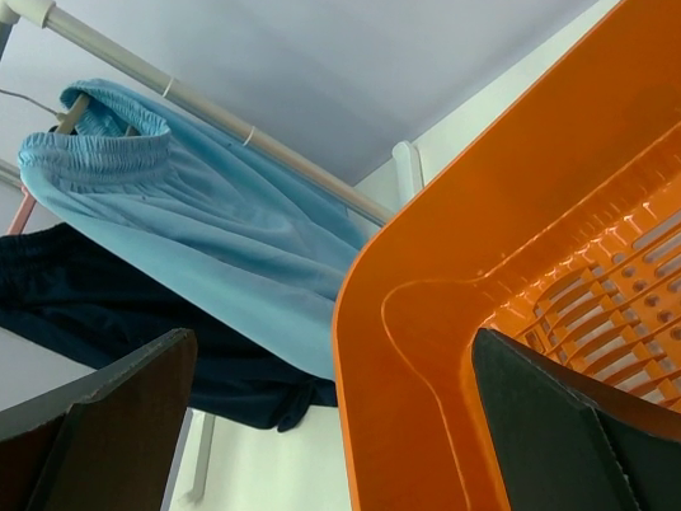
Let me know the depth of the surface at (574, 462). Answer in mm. 86 millimeters or so.
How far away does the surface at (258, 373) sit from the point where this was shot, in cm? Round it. About 58 centimeters.
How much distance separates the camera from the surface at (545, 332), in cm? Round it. I'd say 42 centimeters.
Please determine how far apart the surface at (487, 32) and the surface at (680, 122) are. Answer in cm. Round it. Roughly 36 centimeters in a straight line.
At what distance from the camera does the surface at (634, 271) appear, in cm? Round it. Close to 38 centimeters.
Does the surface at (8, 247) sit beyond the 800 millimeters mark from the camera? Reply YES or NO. NO
